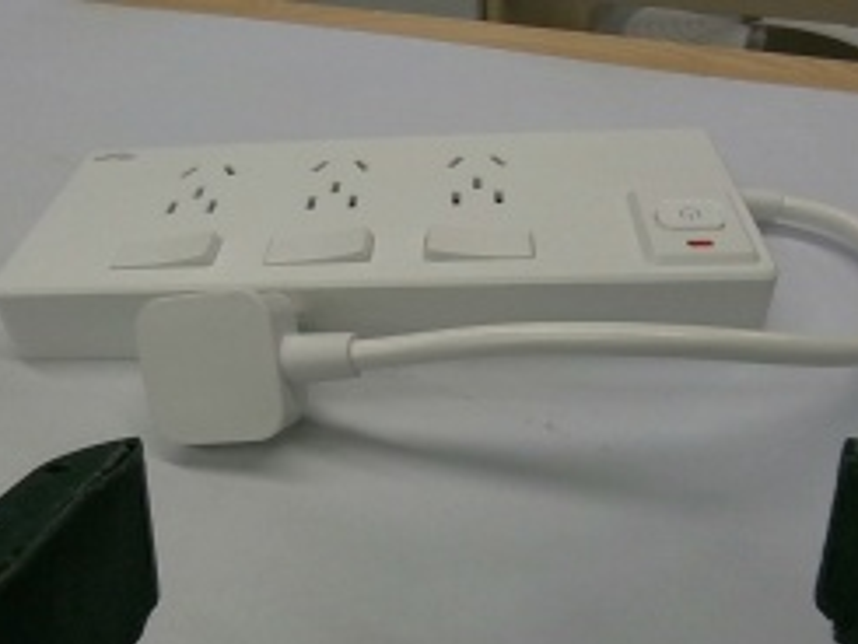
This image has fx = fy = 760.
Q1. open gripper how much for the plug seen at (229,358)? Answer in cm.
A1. 3.5 cm

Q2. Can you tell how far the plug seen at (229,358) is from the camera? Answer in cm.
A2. 17.7 cm

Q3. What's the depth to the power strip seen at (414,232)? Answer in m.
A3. 0.216 m

